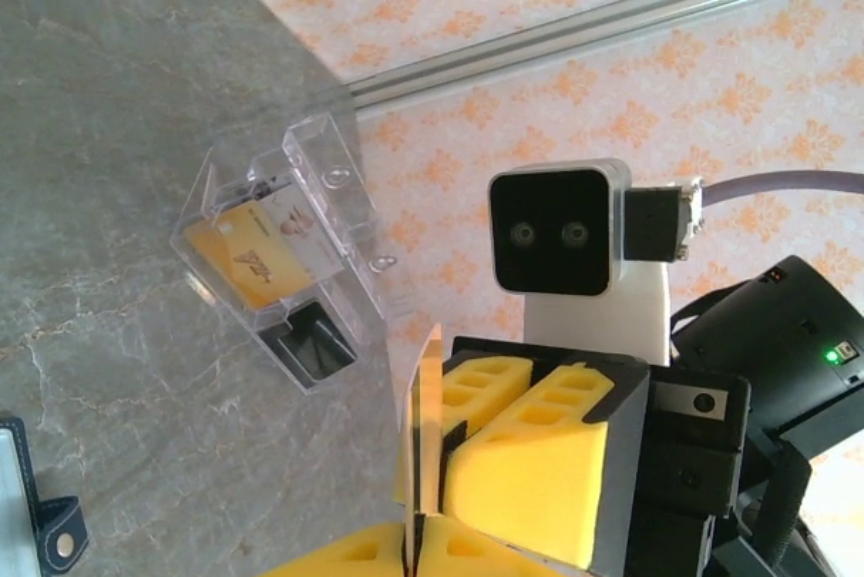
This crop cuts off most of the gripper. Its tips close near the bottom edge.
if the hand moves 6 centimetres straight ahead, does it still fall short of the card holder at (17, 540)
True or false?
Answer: true
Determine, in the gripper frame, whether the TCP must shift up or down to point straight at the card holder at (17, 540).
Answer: down
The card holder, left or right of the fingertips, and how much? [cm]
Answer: 16.4 centimetres left
